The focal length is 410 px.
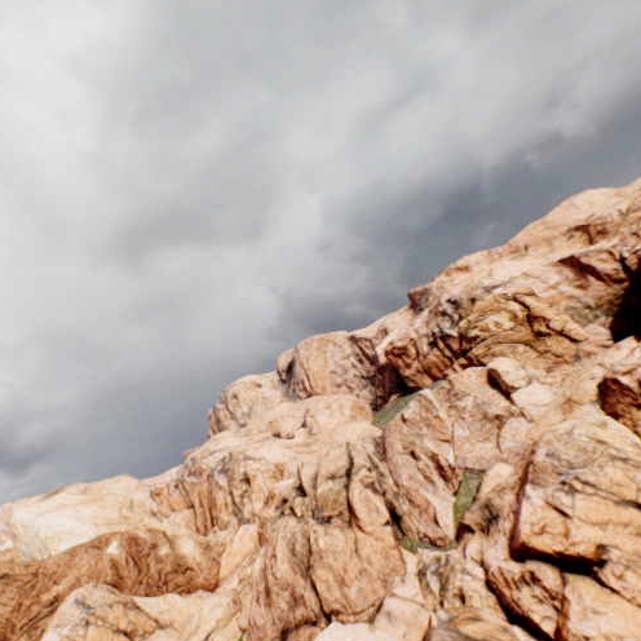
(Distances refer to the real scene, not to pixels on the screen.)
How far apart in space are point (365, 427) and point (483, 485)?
52823 millimetres

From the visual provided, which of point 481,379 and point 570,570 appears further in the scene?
point 481,379

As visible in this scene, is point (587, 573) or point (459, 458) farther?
point (459, 458)

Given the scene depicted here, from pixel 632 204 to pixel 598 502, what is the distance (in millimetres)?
20664

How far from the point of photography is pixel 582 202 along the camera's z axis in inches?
3280

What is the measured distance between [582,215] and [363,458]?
2948 inches

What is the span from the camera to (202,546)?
53991mm

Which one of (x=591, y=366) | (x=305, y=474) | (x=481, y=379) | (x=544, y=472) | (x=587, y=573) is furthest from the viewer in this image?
(x=305, y=474)

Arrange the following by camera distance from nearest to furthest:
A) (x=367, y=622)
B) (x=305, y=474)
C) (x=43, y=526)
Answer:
1. (x=367, y=622)
2. (x=305, y=474)
3. (x=43, y=526)

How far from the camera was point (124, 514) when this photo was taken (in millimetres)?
53531

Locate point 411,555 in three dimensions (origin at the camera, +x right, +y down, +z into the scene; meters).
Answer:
(5.16, 13.51, 23.26)

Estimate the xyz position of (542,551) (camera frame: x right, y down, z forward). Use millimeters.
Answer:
(9027, 9518, 16886)

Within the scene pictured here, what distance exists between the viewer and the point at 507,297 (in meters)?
31.1

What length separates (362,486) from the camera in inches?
989

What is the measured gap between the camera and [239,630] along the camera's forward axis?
2815 centimetres

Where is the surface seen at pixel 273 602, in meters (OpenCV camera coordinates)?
(-2.93, 17.36, 24.37)

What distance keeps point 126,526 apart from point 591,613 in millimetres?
54591

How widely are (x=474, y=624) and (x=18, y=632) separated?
1636 inches

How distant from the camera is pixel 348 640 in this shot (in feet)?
64.3

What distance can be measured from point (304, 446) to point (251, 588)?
4846 centimetres

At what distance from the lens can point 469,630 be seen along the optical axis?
16556 mm

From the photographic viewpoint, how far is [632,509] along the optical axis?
1656 cm

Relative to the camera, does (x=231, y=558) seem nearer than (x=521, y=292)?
No
